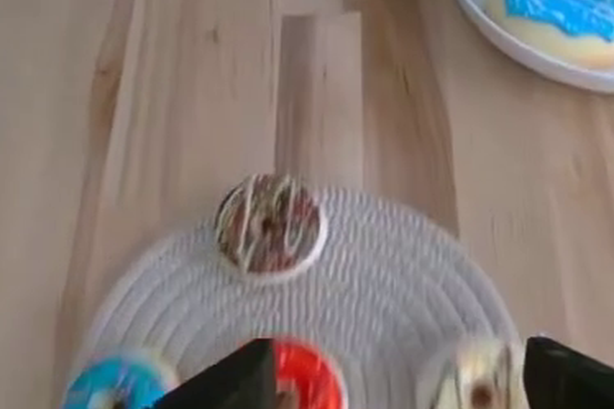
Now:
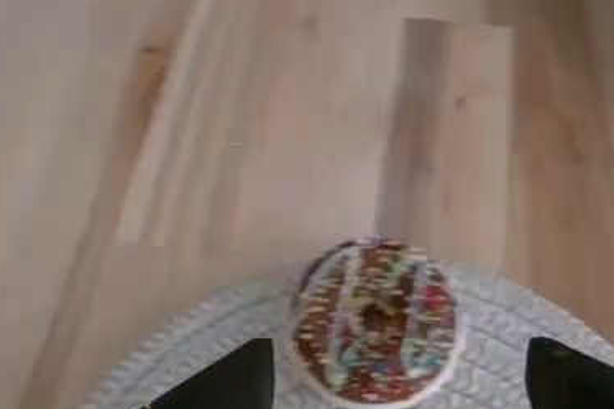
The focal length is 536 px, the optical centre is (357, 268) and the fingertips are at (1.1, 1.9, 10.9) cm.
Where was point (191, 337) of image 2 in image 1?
[157, 262]
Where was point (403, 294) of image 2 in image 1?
[282, 207]
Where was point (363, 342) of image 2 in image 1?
[262, 240]
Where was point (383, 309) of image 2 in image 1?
[273, 219]
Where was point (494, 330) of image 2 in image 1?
[354, 224]
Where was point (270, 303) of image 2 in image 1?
[206, 228]
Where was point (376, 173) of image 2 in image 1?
[271, 132]
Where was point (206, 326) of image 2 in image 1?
[166, 252]
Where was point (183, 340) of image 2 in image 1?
[152, 265]
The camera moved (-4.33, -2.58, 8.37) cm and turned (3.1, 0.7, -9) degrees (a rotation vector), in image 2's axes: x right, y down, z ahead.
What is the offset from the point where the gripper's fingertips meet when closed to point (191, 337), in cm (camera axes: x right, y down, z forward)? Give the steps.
Same point in image 1: (157, 262)
Lens distortion: small
Without the rotation = (157, 262) rotated by (-3.1, -0.7, 9) degrees = (151, 259)
Disparity in y = 259 - 337 = -78 px
Pixels from centre = 259 - 268 = -9 px
Depth = (focal length * move down - pixels from centre * move ahead) / disparity = (536 * (-2.58) - (-9) * 8.37) / (-78) = (-1382.88 - (-75.33)) / (-78) = -1307.55 / (-78) = 16.8 cm
Right of the camera = (x - centre x) * depth / focal length = (191 - 357) * 16.8 / 536 = -5.2 cm
Down from the camera = (y - centre y) * depth / focal length = (337 - 268) * 16.8 / 536 = 2.2 cm
From the fingertips = (right, down, depth) - fingertips = (-5.2, 2.2, 16.8) - (1.1, 1.9, 10.9) = (-6.3, 0.3, 5.9) cm
If I closed now, would that point be between the fingertips? no
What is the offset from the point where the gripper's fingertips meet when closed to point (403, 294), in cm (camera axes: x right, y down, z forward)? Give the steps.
Same point in image 1: (282, 207)
Lens distortion: small
Without the rotation = (282, 207) rotated by (-3.1, -0.7, 9) degrees = (284, 225)
Disparity in x = 284 - 403 = -119 px
Pixels from centre = 284 - 357 = -73 px
Depth = (focal length * move right - pixels from centre * move ahead) / disparity = (536 * (-4.33) - (-73) * 8.37) / (-119) = (-2320.88 - (-611.01)) / (-119) = -1709.87 / (-119) = 14.4 cm
Right of the camera = (x - centre x) * depth / focal length = (403 - 357) * 14.4 / 536 = 1.2 cm
Down from the camera = (y - centre y) * depth / focal length = (294 - 268) * 14.4 / 536 = 0.7 cm
From the fingertips = (right, down, depth) - fingertips = (1.2, 0.7, 14.4) - (1.1, 1.9, 10.9) = (0.1, -1.2, 3.5) cm
If I closed now, would that point be between the fingertips? no
